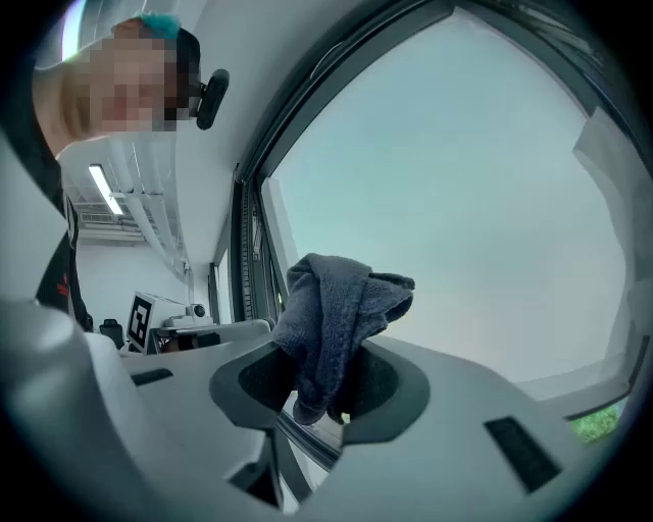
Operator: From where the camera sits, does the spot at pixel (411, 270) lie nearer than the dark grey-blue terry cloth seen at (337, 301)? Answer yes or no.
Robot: No.
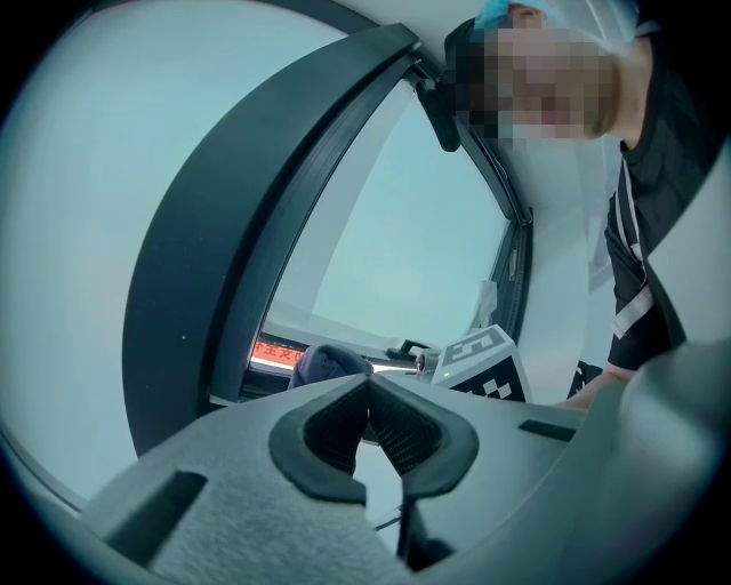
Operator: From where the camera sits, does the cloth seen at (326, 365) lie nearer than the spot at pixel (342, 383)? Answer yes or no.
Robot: No.
